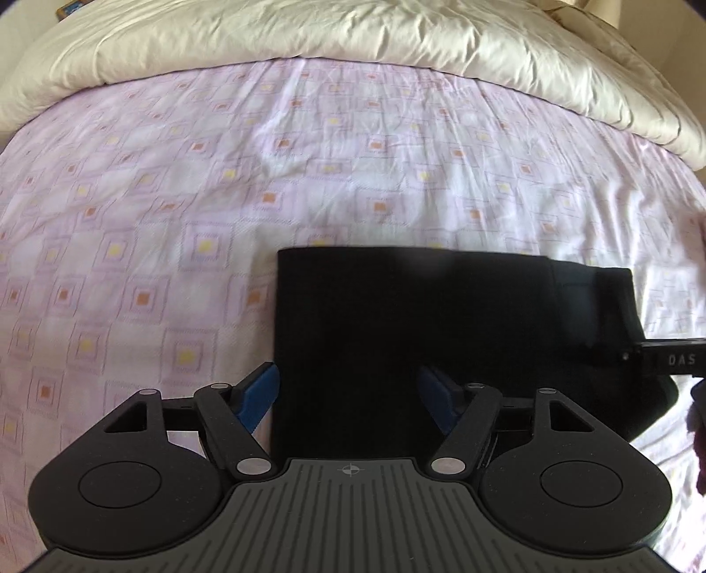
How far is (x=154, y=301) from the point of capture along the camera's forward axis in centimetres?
20.3

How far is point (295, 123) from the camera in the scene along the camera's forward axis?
0.299 m

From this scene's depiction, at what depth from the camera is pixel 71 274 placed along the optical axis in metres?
0.202

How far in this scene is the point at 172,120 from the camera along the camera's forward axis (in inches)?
11.80

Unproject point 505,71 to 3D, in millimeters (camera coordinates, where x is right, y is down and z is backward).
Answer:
(237, -339, -371)

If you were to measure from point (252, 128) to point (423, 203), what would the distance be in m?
0.186

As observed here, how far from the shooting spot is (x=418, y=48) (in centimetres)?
34.8

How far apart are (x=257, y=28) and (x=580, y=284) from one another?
0.473 meters

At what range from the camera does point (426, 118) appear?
33.2cm

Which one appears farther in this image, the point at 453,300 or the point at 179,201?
the point at 179,201

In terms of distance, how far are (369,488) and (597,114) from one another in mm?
683

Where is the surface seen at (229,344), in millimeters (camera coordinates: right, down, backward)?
(-76, 32, -197)

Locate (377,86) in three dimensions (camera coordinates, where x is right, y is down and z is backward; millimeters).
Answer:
(36, -263, -355)

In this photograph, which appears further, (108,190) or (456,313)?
(108,190)

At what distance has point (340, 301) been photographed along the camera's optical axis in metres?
0.208

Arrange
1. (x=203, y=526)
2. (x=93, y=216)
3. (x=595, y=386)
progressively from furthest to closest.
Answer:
(x=93, y=216) > (x=595, y=386) > (x=203, y=526)

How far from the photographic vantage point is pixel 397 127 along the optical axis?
31.3 cm

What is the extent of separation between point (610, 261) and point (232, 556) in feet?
1.255

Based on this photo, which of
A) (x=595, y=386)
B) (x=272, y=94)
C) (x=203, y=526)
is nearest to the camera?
(x=203, y=526)

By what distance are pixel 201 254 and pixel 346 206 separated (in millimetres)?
116

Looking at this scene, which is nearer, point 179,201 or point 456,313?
point 456,313

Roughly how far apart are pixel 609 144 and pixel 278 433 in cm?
64.4

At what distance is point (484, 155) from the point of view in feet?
1.018
